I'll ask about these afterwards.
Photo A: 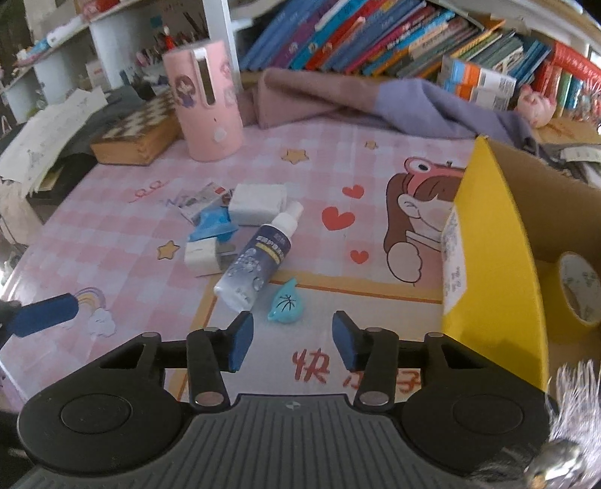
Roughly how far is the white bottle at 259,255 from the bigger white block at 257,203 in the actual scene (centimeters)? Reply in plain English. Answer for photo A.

The Euclidean distance from the white bottle at 259,255 to the bigger white block at 257,203 measures 7 centimetres.

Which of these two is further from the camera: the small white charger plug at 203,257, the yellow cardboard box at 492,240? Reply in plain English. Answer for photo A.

From the camera's viewpoint, the farther of the small white charger plug at 203,257 and the yellow cardboard box at 492,240 is the small white charger plug.

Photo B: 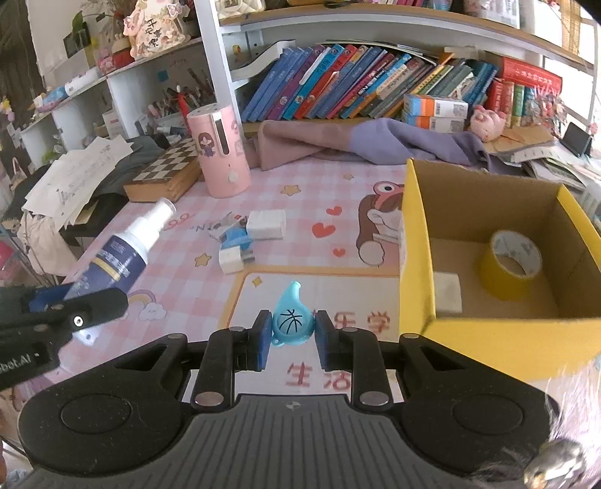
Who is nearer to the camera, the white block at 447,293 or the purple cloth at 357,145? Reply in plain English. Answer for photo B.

Comparing the white block at 447,293 with the purple cloth at 357,145, the nearer to the camera is the white block.

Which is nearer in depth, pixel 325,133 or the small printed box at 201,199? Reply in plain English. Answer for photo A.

Between pixel 325,133 and the small printed box at 201,199, the one closer to the camera is the small printed box at 201,199.

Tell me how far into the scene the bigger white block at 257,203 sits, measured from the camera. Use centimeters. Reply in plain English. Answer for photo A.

The bigger white block at 257,203 lies at roughly 27 centimetres from the camera.

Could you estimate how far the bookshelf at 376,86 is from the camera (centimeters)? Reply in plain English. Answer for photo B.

The bookshelf at 376,86 appears at a camera distance of 56 centimetres.

